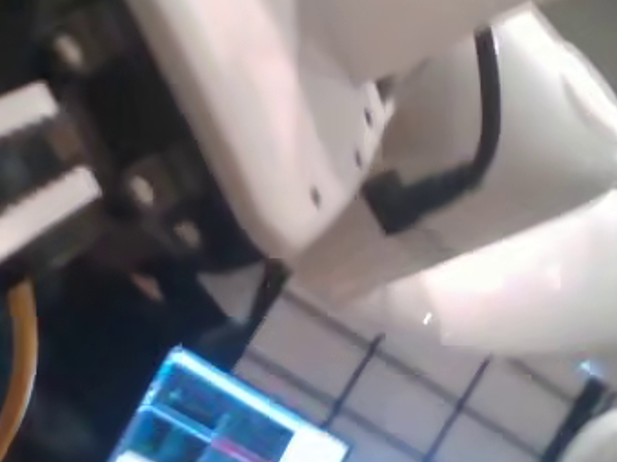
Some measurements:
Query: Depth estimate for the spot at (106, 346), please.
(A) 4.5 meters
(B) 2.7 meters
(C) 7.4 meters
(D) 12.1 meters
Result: (B) 2.7 meters
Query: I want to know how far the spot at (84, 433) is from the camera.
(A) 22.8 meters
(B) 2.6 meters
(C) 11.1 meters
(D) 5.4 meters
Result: (B) 2.6 meters
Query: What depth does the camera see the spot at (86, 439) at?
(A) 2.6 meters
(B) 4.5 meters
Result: (A) 2.6 meters
